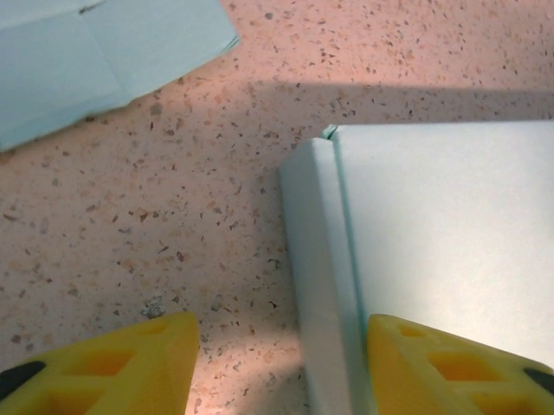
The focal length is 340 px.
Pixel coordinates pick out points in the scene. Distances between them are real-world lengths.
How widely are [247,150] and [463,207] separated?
0.08m

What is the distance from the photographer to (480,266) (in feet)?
0.36

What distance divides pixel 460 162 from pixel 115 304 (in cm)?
12.4

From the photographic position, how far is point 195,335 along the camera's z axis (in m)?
0.09

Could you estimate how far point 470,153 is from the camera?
0.11 metres

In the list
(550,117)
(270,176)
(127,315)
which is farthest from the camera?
(550,117)

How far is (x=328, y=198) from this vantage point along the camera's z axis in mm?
95

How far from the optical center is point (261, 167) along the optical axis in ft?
0.43

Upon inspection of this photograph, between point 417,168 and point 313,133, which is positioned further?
point 313,133

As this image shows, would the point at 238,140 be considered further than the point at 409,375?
Yes

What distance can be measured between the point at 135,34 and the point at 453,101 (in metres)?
0.15

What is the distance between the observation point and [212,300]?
121 millimetres

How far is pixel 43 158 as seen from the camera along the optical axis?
11.0 cm

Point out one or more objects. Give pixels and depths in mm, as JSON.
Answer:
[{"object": "box", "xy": [433, 224], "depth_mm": 105}]

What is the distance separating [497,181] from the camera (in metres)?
0.12

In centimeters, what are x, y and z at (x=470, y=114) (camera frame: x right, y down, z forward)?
(9.8, -4.7, 16.9)

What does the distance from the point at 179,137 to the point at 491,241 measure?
115mm

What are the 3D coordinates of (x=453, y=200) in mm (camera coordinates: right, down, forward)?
(57, -2, 109)
